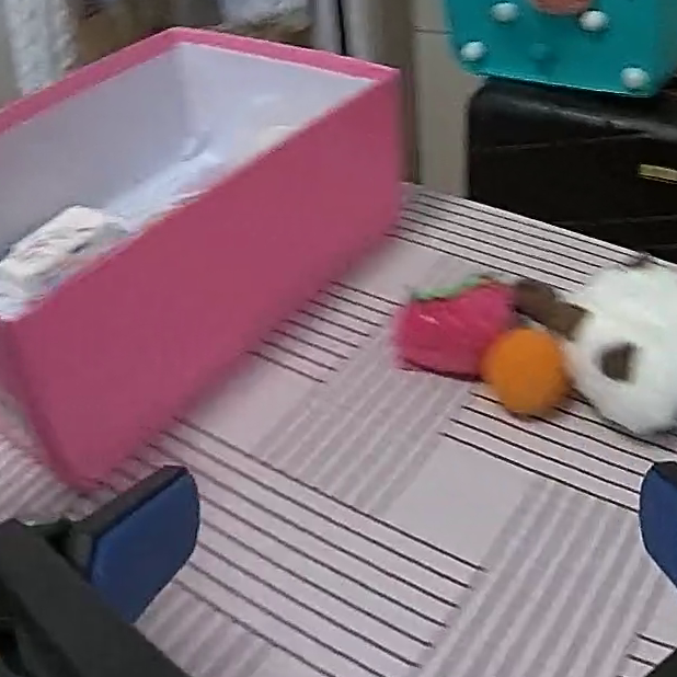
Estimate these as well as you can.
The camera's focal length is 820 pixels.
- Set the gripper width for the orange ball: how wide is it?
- Around 4.0 cm, I'd say.
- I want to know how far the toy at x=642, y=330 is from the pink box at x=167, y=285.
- roughly 22.3 cm
